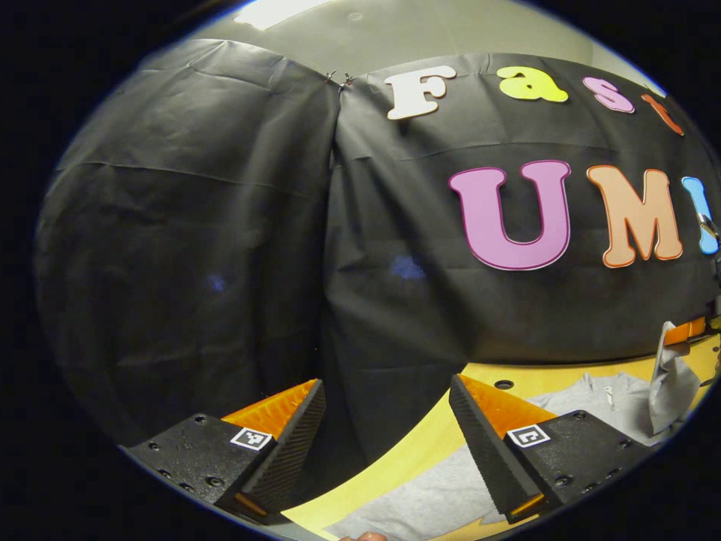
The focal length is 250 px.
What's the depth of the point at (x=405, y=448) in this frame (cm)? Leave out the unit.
30.8
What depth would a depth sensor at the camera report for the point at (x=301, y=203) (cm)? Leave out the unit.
61.0
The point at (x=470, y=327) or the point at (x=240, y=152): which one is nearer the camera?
point at (x=240, y=152)
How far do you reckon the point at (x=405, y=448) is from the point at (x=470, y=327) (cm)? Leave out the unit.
42.1
